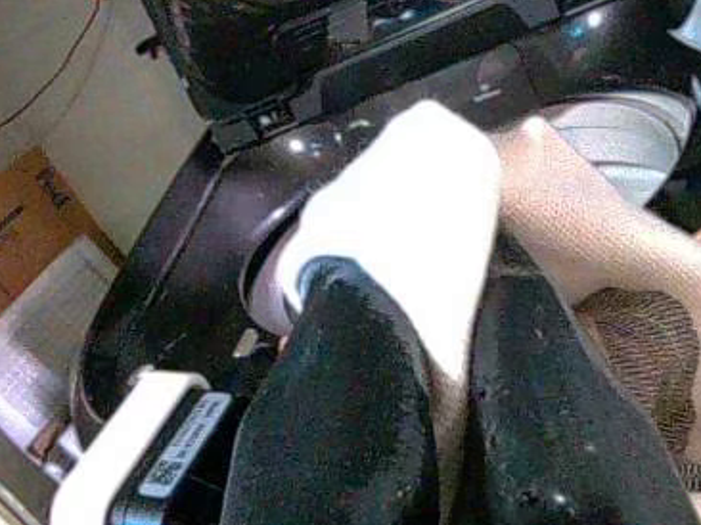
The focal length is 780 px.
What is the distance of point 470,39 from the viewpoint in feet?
2.47

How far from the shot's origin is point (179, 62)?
775 mm

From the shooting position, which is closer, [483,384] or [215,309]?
[483,384]

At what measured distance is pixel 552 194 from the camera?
105 mm

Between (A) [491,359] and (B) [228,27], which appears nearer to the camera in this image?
(A) [491,359]

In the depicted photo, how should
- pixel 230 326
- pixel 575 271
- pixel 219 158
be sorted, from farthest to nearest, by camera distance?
pixel 219 158
pixel 230 326
pixel 575 271

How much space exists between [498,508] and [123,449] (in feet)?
0.37

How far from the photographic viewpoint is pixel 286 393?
0.221 feet

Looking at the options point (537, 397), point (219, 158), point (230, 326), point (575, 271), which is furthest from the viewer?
point (219, 158)

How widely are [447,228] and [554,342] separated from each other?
1.6 cm

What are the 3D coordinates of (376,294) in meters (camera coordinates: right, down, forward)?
(0.002, 0.003, 0.073)

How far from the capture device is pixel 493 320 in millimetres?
73

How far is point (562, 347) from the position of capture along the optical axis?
0.07 metres

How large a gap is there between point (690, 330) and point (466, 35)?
2.249 feet

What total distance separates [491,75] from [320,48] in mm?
175

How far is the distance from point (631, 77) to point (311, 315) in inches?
29.01

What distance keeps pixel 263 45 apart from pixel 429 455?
740 millimetres

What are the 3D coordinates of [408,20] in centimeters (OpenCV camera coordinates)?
(5.7, -24.2, 75.7)

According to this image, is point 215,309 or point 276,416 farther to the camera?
point 215,309

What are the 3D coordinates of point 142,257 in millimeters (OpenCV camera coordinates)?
(-201, -6, 754)

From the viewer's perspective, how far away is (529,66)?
0.76 metres

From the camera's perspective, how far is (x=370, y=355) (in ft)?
0.22

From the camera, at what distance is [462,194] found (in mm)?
82
